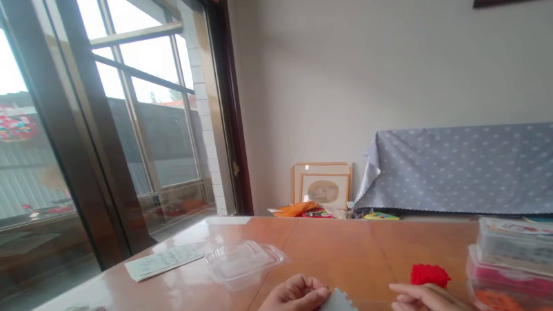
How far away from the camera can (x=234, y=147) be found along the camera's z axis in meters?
1.673

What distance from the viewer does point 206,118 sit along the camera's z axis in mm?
1766

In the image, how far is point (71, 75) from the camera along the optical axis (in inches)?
32.46

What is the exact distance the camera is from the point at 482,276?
0.353m

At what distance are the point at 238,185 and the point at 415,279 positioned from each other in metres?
1.431

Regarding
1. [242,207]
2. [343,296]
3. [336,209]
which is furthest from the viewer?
[242,207]

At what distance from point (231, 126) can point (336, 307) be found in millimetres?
1538

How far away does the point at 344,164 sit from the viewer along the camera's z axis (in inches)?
66.42

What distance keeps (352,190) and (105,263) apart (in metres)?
1.516

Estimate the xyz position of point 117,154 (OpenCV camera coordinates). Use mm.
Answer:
(-577, 5, 879)

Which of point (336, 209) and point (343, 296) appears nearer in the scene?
point (343, 296)

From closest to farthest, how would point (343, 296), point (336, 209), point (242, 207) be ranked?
1. point (343, 296)
2. point (336, 209)
3. point (242, 207)

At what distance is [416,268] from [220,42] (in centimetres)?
177.9

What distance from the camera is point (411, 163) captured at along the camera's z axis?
4.473 ft

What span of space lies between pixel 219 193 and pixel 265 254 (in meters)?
1.472

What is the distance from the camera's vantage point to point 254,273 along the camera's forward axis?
46.7cm

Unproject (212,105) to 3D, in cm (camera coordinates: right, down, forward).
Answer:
(-43.0, -43.0, 167.2)

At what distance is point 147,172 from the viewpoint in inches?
110.77

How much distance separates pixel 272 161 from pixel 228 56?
0.948 meters

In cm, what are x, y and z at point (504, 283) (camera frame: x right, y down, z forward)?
(43.9, 32.1, 33.1)

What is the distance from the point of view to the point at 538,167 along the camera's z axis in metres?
1.181

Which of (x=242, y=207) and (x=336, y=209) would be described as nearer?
(x=336, y=209)
